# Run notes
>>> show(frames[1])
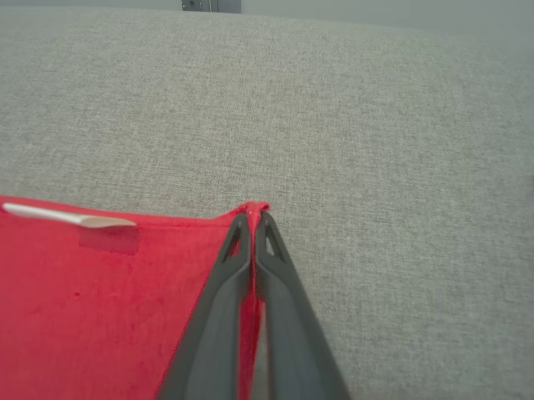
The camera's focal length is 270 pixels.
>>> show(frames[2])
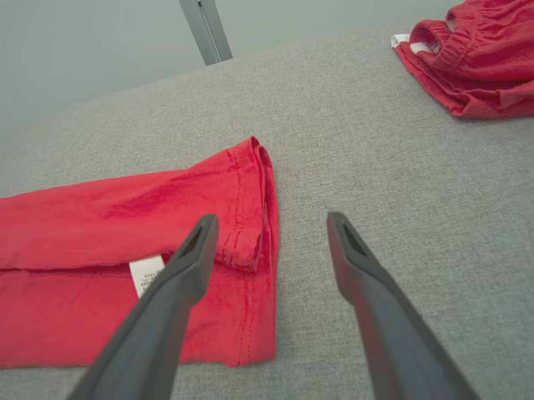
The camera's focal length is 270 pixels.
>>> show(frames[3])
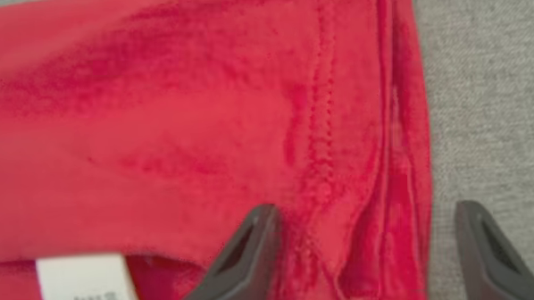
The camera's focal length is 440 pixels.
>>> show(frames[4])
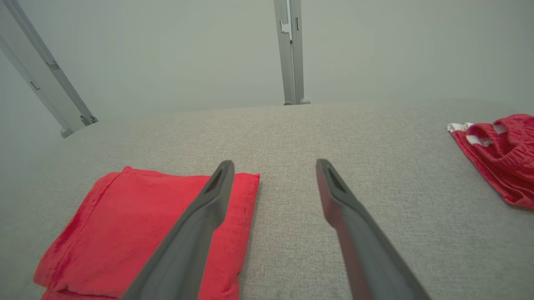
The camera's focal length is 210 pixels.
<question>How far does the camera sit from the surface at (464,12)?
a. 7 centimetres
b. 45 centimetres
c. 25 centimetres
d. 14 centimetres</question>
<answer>b</answer>
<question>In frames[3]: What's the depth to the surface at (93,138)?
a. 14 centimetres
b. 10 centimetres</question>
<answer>a</answer>
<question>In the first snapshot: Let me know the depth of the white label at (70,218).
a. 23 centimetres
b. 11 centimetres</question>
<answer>b</answer>
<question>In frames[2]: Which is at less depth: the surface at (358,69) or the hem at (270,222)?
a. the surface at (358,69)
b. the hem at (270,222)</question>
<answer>b</answer>
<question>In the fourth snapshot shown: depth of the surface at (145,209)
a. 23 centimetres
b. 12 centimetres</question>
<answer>a</answer>
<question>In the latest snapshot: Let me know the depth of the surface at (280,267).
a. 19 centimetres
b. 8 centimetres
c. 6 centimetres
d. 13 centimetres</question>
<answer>a</answer>
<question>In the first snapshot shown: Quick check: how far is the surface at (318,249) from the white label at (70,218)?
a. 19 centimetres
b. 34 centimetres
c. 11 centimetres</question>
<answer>c</answer>
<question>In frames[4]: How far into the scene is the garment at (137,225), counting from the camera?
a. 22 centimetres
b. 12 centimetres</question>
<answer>a</answer>
